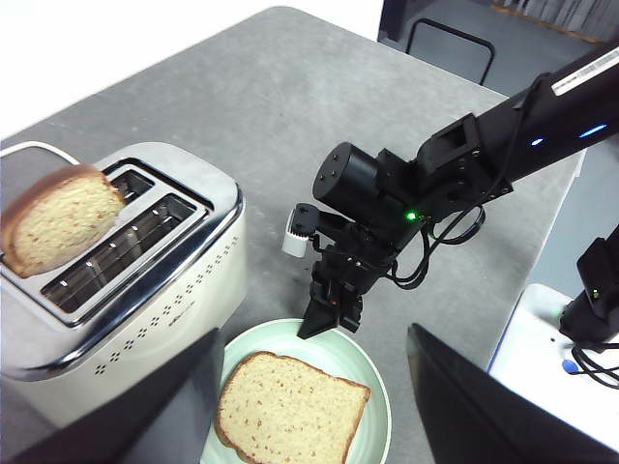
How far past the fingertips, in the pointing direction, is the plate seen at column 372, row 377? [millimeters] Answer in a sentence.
Projected onto the approach axis, the distance from the fingertips to the plate seen at column 372, row 377 comes to 313 millimeters.
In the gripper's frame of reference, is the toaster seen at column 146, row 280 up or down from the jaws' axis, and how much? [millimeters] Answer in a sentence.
The up/down offset of the toaster seen at column 146, row 280 from the tool axis, in gripper coordinates, is 92 millimeters down.
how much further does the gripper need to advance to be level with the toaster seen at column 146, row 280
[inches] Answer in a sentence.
Ignoring sideways offset, the toaster seen at column 146, row 280 is ahead of the fingertips along the approach axis by 8.6 inches.
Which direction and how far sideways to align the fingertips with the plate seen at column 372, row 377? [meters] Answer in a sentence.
The horizontal offset in the image from the tool tip to the plate seen at column 372, row 377 is 0.064 meters right.
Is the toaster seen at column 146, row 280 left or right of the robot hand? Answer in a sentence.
Relative to the end effector, the toaster seen at column 146, row 280 falls on the left.
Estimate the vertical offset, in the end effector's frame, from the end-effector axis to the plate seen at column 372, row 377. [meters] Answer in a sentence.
In the end effector's frame, the vertical correction needed to align with the plate seen at column 372, row 377 is 0.264 meters down.
